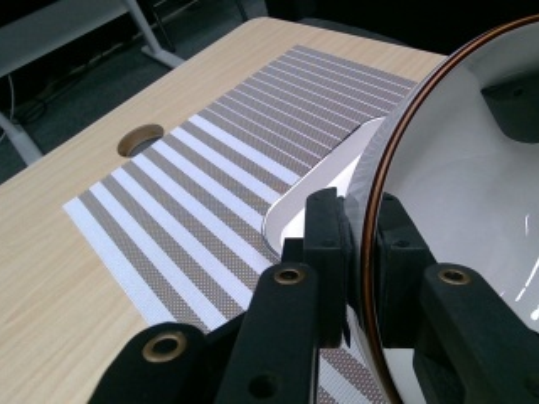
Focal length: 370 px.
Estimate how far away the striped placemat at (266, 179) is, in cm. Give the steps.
Real size ≈ 30.0 cm
Edges: (119, 282), (407, 81)
Size in the image = √((407 - 119)² + (282 - 81)²) = 351 px
Depth = focal length × real size / size in the image = 370 × 30.0 / 351 = 31.6 cm
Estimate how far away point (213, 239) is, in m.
0.270
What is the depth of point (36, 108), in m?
1.745
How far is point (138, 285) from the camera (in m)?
0.256
